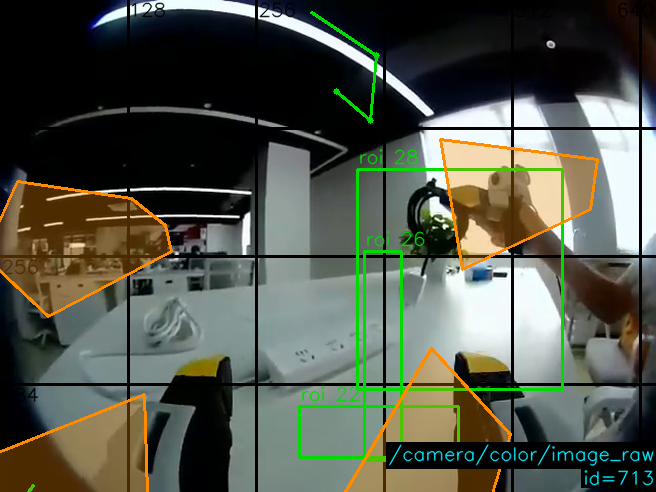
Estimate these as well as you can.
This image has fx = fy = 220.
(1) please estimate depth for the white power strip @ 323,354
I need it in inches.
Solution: around 10 inches
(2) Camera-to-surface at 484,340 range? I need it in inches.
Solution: around 11 inches
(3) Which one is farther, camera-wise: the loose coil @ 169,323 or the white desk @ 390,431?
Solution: the loose coil
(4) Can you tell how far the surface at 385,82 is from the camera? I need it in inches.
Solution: around 61 inches
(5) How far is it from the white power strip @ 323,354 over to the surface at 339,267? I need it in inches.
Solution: around 131 inches
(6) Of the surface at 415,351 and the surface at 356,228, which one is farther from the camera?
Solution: the surface at 356,228
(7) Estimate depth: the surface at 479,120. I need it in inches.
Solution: around 69 inches
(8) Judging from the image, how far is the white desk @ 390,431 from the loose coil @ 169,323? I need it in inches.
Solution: around 15 inches
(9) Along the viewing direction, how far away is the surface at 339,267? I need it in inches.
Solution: around 141 inches
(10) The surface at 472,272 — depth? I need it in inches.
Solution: around 37 inches
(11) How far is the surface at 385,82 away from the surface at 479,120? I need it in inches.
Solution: around 48 inches
